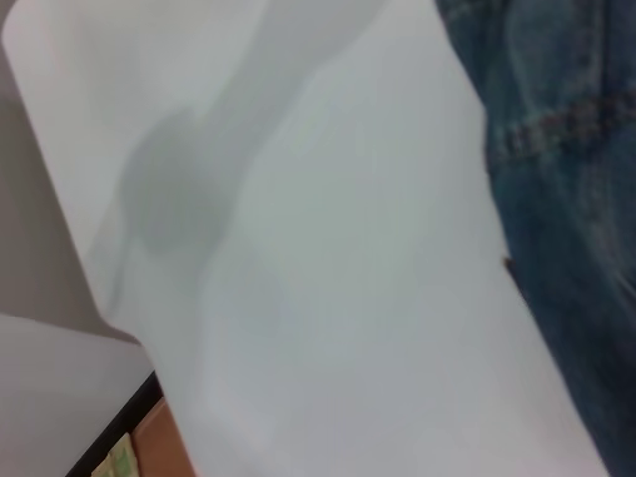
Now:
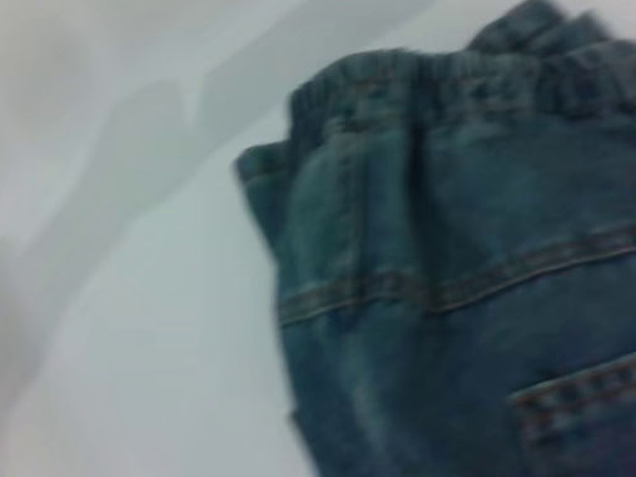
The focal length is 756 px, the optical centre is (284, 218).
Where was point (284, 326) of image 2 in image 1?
[495, 169]
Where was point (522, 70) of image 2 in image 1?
out of view
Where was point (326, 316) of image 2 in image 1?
[559, 147]
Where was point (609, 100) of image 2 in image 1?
out of view
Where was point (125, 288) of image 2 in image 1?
[310, 148]
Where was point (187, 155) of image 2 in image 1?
[370, 4]
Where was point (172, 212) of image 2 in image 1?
[356, 66]
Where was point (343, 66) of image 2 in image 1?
out of view
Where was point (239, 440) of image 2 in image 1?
[441, 296]
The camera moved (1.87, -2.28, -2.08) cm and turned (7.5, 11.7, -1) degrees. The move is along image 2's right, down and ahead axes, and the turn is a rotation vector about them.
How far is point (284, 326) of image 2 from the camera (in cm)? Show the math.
In image 1: (495, 169)
Lens distortion: small
Corrected for the turn = (495, 169) rotated by (-7.5, -11.7, 1) degrees = (335, 271)
Disparity in y = 271 - 326 = -55 px
Pixels from centre = 271 - 218 = 53 px
Depth = (focal length * move down - pixels from centre * move ahead) / disparity = (756 * (-2.28) - 53 * (-2.08)) / (-55) = (-1723.68 - (-110.24)) / (-55) = -1613.44 / (-55) = 29.3 cm
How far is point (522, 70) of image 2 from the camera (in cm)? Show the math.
In image 1: out of view, so can't triangulate
Estimated depth: about 27.9 cm
